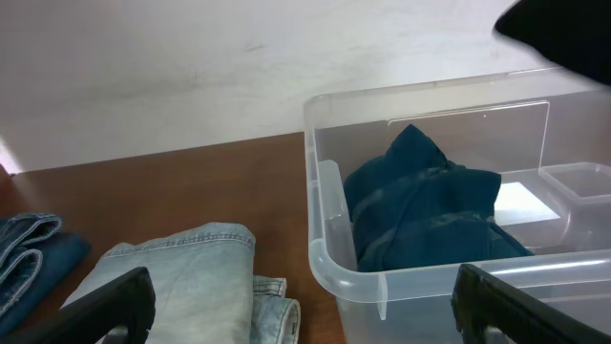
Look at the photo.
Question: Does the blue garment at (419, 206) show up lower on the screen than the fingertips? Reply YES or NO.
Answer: NO

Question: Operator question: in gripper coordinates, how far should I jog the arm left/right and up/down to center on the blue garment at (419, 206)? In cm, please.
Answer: right: 10.0 cm; down: 7.4 cm

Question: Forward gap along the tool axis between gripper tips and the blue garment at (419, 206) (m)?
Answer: 0.161 m

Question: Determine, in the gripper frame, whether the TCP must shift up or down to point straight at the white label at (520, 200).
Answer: down

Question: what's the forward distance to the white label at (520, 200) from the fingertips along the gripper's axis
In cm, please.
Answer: 24.3 cm

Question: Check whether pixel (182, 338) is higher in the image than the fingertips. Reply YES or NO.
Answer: NO

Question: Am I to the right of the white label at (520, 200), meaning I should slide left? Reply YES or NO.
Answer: NO

